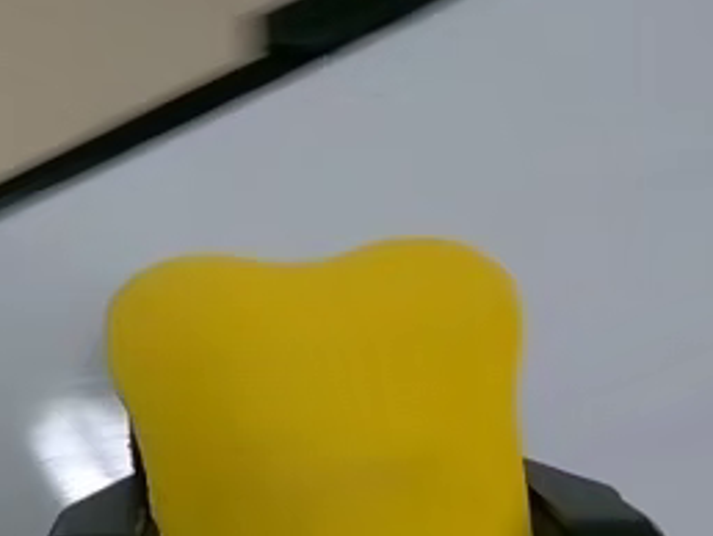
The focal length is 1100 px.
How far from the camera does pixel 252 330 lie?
9.3 cm

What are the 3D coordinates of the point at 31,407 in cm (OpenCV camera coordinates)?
(-3.3, 1.4, 10.8)

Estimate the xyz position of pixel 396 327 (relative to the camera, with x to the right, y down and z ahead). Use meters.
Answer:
(0.003, 0.005, 0.095)

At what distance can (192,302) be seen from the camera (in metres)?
0.10

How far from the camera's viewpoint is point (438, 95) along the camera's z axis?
0.440 feet

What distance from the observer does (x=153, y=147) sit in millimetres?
128

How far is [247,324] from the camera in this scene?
94 mm

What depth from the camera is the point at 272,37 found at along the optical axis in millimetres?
141

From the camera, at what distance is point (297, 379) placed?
0.298 ft

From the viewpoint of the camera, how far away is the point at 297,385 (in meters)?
0.09

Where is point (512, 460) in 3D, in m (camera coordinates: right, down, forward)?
(0.012, 0.016, 0.089)

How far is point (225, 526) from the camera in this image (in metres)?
0.08
